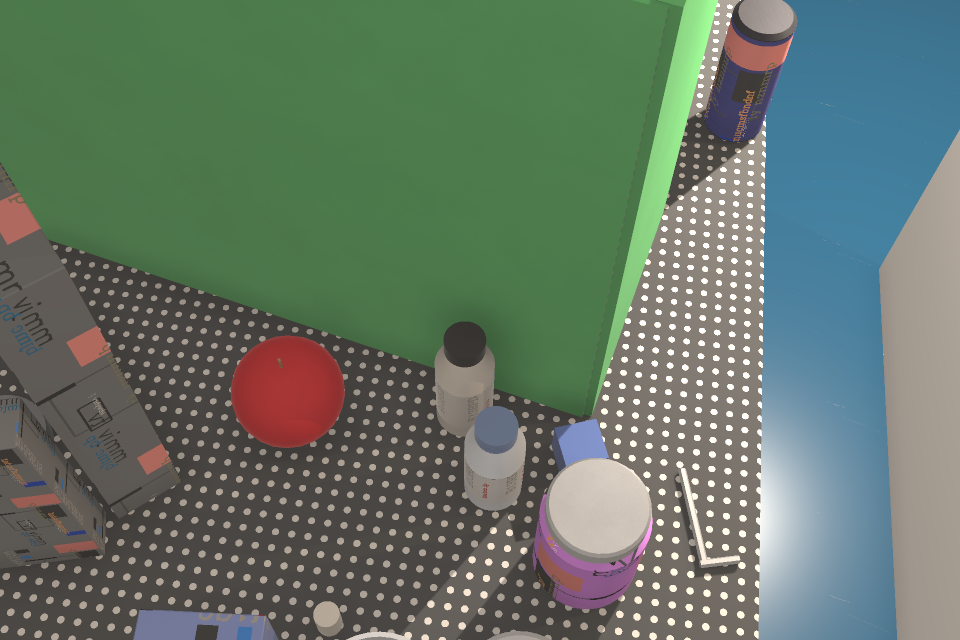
**Question:** How far into the scene is the point at (803, 123), counting from the camera (cm)? Tell me briefly.
**Answer:** 184.3 cm or so.

**Question:** Which is closer to where the photo was taken from, the bottle at pixel (494, 459) or the can at pixel (749, 68)? Tell me briefly.
**Answer:** The bottle is nearer.

**Question:** How far is the bottle at pixel (494, 459) away from the can at pixel (749, 68) (cm)? Tell me briefly.
**Answer:** Roughly 41.0 cm in a straight line.

**Question:** how much behind the point at (76, 37) is the point at (672, 154)
Use cm. Tell me briefly.
**Answer:** I'd say 12.9 cm.

**Question:** Need depth of the hex key at pixel (697, 530) from the camera. Use cm. Tell me briefly.
**Answer:** Roughly 82.5 cm from the viewpoint.

**Question:** From where this photo was taken, how far away is the point at (42, 215) (cm)? Tell me briefly.
**Answer:** Roughly 92.1 cm.

**Question:** What is the depth value of the point at (548, 403) (cm)? Tell me briefly.
**Answer:** Close to 87.7 cm.

